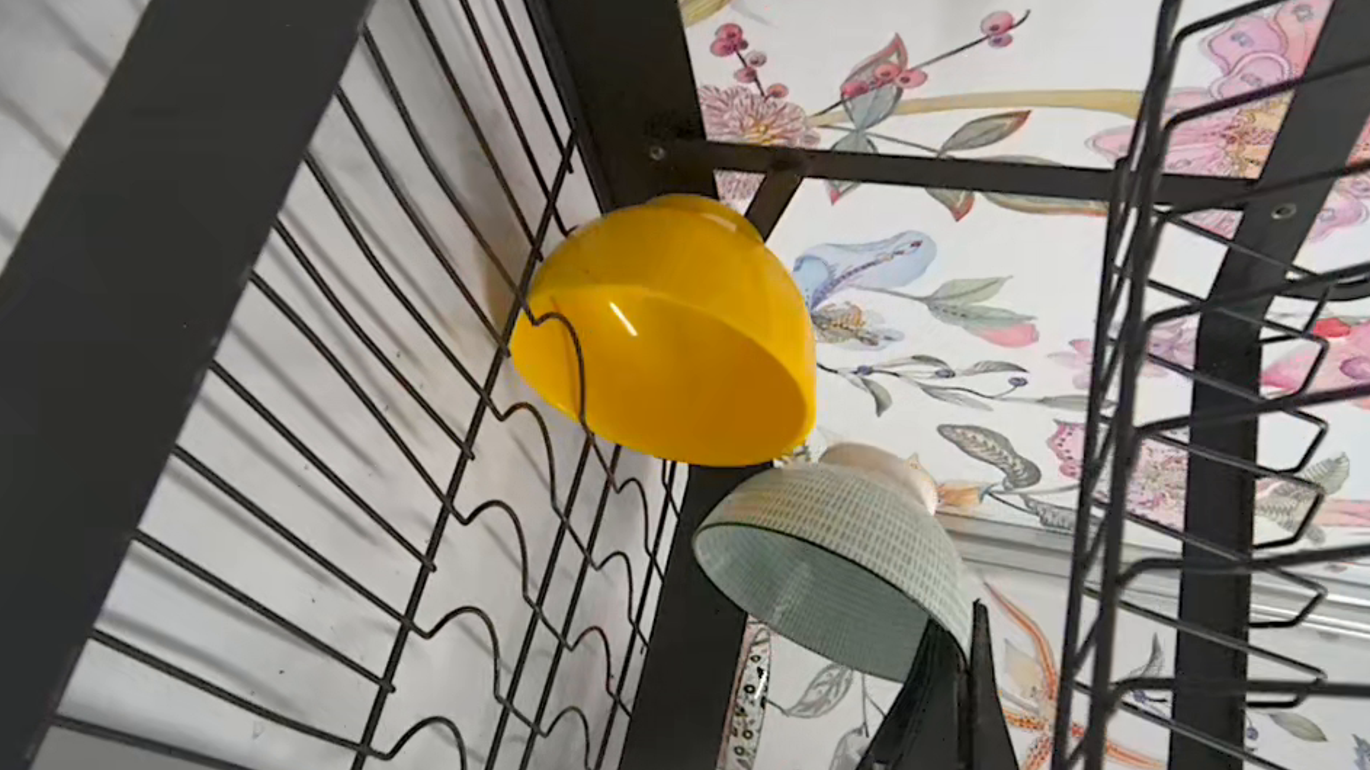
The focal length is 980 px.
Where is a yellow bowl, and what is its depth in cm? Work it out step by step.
Location: (667, 288)
Endpoints: (537, 276), (816, 376)
Span in pixels = sqrt((816 - 537)**2 + (376 - 276)**2) = 296 px
Physical span ~ 9.4 cm
Depth = focal length * physical span / span in pixels = 980 * 9.4 / 296 = 31.1 cm
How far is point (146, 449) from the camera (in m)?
0.136
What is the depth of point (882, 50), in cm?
44.7
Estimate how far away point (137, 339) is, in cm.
14.4
